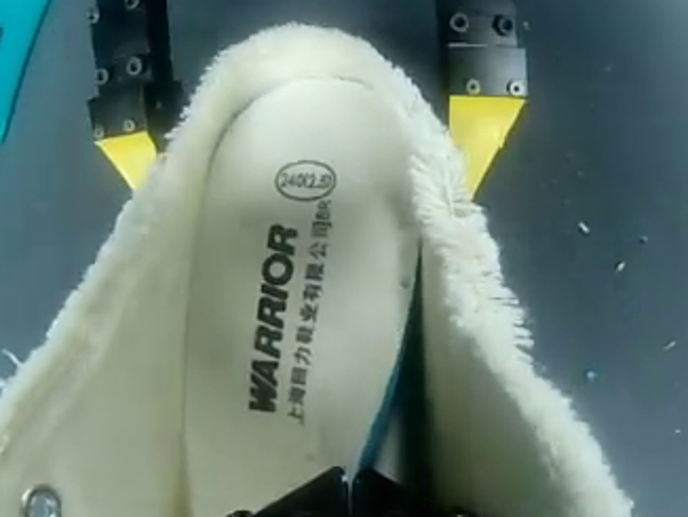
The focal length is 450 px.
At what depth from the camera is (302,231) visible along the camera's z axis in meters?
0.120

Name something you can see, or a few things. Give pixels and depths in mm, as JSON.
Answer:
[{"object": "insole", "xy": [292, 321], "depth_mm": 115}]

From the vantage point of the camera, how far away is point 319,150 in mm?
123

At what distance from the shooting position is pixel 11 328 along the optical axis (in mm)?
167

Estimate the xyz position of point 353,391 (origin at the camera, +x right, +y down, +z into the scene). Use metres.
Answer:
(0.002, 0.033, 0.108)

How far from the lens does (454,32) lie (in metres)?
0.099

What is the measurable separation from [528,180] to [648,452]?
0.346 feet

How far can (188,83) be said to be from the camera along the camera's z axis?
167 millimetres

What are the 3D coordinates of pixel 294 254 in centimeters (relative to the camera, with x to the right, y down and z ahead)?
(-1.3, -0.1, 11.9)

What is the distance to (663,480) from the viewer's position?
116 mm

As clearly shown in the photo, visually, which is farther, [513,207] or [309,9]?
[309,9]

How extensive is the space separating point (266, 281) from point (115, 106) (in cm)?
7.1

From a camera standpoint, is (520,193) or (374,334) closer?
(374,334)

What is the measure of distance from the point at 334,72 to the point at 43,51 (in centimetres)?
19.4

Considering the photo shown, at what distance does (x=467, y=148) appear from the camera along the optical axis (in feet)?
0.362

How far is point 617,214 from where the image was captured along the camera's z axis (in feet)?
0.439

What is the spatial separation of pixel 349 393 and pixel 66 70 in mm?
213

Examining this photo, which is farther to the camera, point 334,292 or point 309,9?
point 309,9
